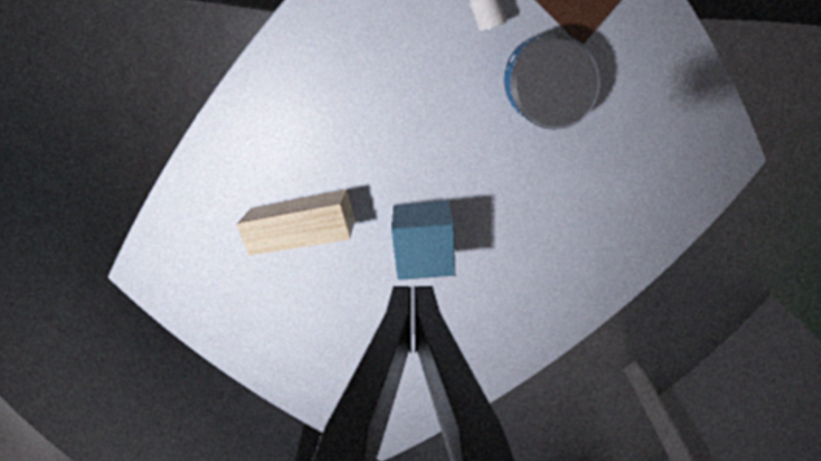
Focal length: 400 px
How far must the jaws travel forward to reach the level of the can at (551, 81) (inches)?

7.5 inches

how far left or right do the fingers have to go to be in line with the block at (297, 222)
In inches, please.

4.2 inches left

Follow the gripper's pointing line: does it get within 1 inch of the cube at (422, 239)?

no

